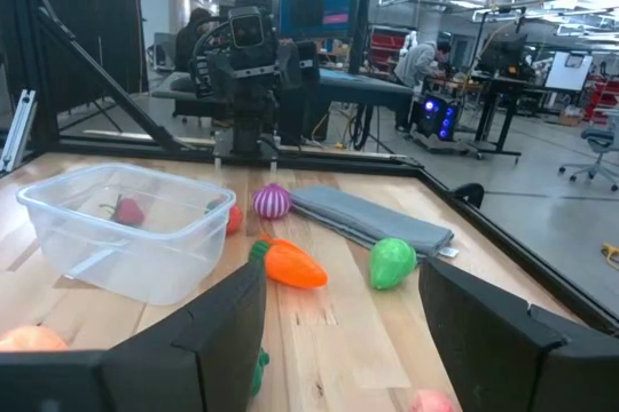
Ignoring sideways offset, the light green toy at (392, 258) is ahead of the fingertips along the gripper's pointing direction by 259 mm.
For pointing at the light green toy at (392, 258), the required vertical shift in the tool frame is down.
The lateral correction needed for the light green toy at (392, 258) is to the right.
